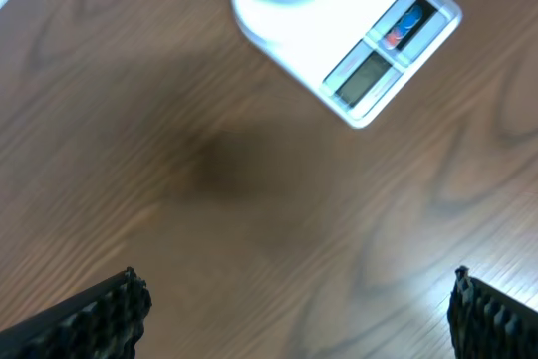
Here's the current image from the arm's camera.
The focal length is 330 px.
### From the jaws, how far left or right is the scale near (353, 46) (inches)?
2.1 in right

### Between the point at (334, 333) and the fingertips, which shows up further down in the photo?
the point at (334, 333)

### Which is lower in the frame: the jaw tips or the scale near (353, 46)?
the jaw tips

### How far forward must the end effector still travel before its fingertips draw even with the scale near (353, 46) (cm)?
28.2 cm

